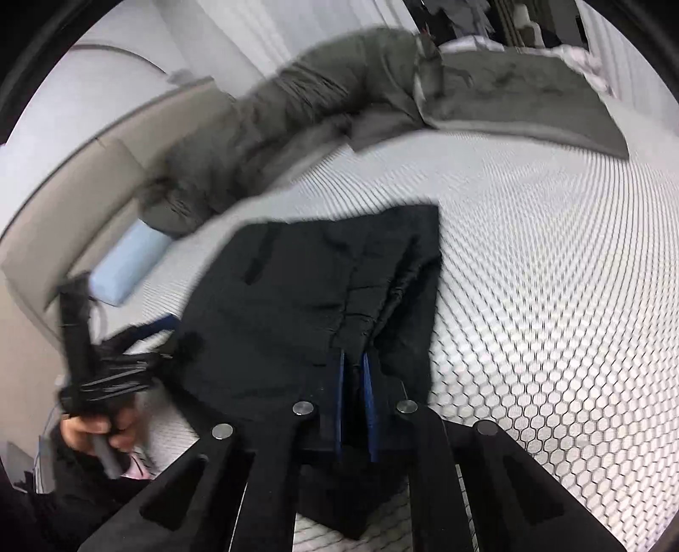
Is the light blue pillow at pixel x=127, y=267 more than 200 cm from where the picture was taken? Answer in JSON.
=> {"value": false}
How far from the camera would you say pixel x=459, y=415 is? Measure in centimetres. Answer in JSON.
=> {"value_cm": 15.4}
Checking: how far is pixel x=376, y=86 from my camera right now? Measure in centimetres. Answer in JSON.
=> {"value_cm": 52.4}
